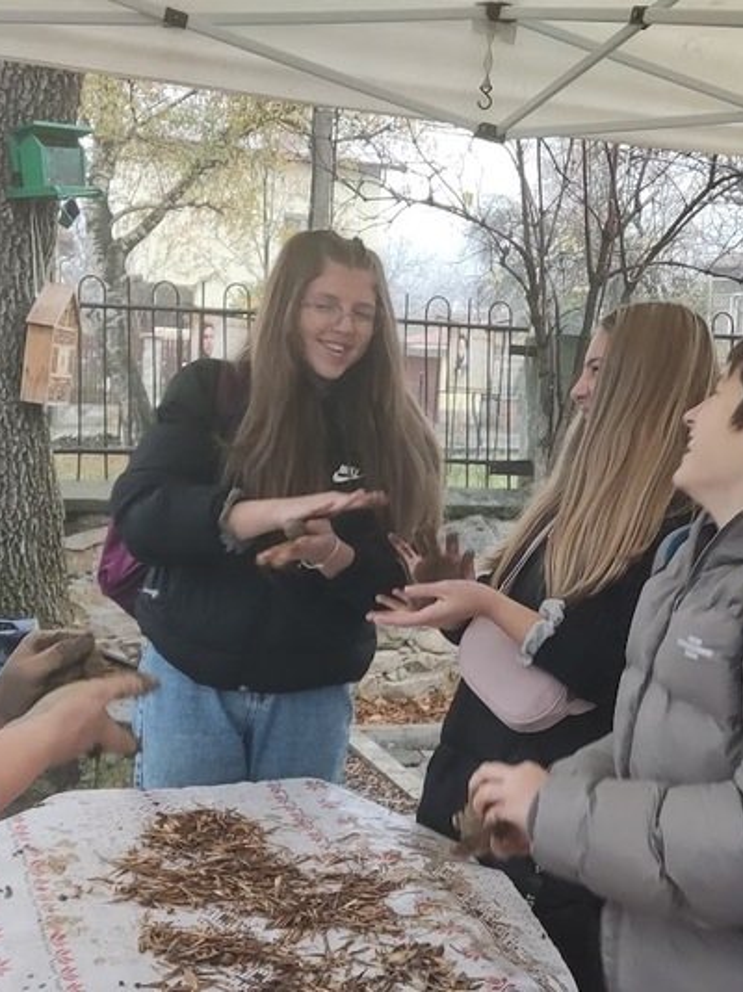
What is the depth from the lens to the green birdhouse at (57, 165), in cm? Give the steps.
Edge pixels: (7, 191), (97, 191)
Physical size across the view ≈ 30.3 cm
Size in the image = 97 - 7 = 90 px
Focal length ≈ 1150 px
Depth = focal length * physical size / size in the image = 1150 * 30.3 / 90 = 387.2 cm
